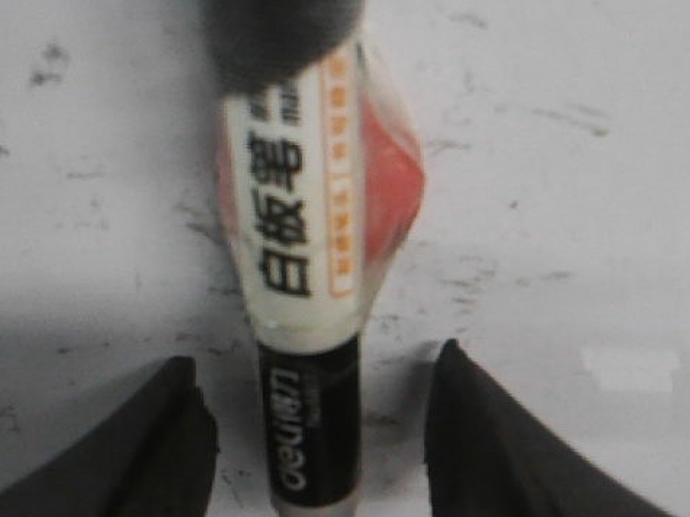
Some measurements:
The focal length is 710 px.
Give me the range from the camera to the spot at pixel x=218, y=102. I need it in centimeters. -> 10.3 cm
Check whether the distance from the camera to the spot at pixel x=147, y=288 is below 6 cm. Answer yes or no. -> no
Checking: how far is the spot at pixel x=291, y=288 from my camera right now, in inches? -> 3.5 in
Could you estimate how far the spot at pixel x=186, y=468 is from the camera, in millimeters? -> 109 mm
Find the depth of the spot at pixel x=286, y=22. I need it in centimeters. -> 7.4 cm
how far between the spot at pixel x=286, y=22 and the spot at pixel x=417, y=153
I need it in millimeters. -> 31 mm
